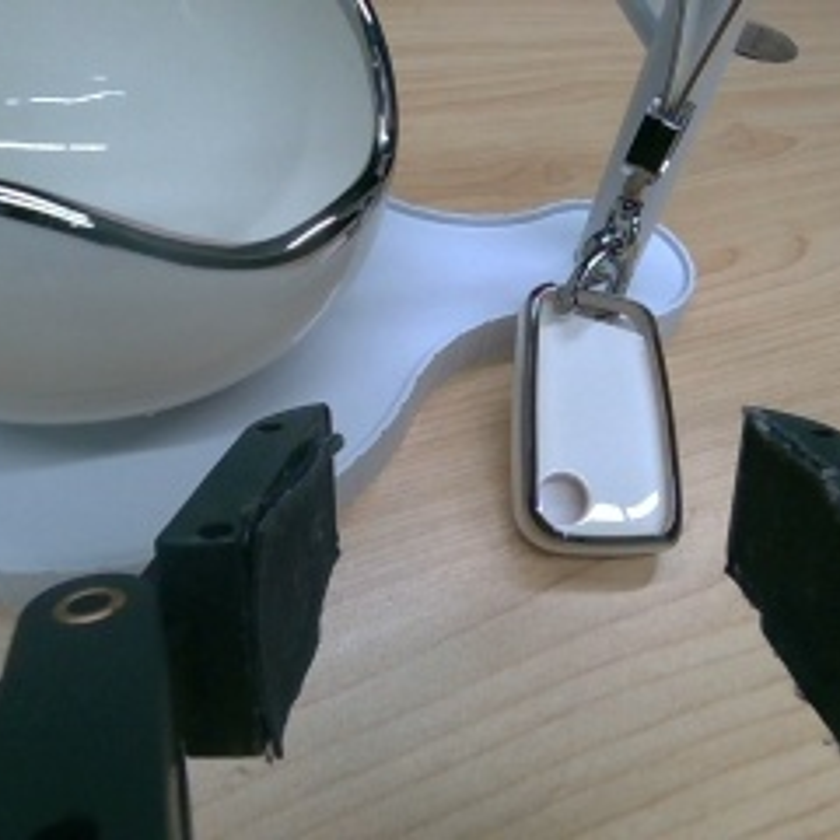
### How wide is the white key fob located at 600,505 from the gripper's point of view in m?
0.04 m.

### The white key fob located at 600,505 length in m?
0.07 m.

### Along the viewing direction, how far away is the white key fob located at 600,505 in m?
0.18 m.

